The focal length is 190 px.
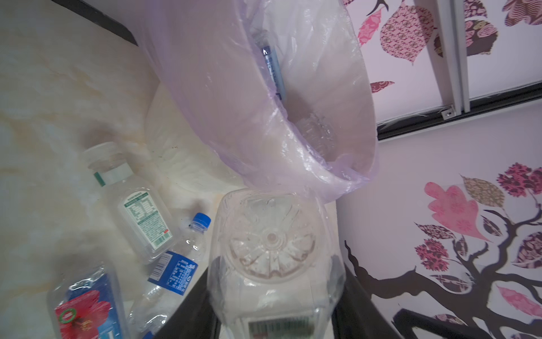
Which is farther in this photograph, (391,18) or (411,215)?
(411,215)

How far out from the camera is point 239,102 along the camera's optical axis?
12.5 centimetres

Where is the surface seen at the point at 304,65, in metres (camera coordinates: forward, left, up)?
(0.340, -0.054, 0.162)

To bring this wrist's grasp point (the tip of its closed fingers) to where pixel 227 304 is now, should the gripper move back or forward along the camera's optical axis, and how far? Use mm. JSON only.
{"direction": "back", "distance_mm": 25}

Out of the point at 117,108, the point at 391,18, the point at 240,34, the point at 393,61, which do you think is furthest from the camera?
the point at 393,61

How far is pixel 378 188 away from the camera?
71.5 centimetres

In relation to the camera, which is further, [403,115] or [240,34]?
[403,115]

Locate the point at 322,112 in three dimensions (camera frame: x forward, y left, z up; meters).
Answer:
(0.347, -0.088, 0.084)

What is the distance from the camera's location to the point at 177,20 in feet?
0.39

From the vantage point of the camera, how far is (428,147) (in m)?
0.64

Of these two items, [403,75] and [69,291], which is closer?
[69,291]

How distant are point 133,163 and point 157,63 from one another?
23.9 centimetres

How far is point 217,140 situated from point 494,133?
30.52 inches

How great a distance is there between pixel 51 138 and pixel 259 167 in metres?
0.30

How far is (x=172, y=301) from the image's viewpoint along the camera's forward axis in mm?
311

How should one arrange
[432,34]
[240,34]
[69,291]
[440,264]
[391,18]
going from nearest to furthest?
[240,34] < [69,291] < [391,18] < [432,34] < [440,264]

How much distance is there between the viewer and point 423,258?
1.935 feet

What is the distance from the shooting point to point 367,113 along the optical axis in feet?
0.95

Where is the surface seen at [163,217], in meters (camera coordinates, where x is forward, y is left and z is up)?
(0.274, 0.161, -0.076)

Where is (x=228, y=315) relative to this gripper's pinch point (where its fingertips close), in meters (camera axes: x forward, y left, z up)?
(-0.025, 0.016, -0.002)

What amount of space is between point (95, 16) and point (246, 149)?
0.39 meters

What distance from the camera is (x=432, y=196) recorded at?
605mm

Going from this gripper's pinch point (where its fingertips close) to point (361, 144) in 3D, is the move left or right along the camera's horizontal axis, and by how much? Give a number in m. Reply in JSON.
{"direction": "right", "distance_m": 0.125}

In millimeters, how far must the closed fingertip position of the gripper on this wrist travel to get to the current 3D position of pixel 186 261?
250

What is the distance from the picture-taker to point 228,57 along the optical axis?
4.53 inches

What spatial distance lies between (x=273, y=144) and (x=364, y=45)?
416mm

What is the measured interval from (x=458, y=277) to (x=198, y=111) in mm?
772
